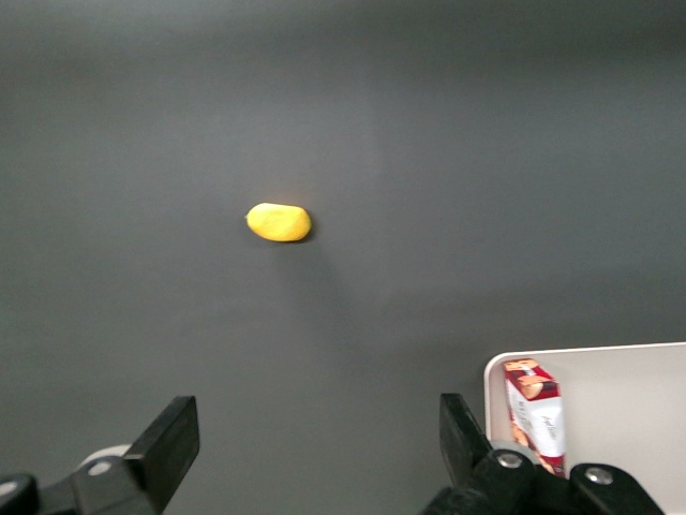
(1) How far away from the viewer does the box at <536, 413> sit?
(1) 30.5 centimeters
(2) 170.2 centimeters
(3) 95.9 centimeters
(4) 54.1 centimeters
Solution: (4) 54.1 centimeters
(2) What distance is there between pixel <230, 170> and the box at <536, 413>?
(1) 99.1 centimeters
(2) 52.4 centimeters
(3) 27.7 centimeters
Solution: (2) 52.4 centimeters
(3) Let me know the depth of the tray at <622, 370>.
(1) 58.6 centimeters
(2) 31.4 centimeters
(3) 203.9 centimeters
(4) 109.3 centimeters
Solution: (1) 58.6 centimeters
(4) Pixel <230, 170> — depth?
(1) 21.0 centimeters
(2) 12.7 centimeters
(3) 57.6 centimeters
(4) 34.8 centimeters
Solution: (3) 57.6 centimeters
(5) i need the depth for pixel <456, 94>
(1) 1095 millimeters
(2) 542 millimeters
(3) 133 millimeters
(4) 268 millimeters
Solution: (2) 542 millimeters
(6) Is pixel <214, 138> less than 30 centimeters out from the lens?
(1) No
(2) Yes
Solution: (1) No
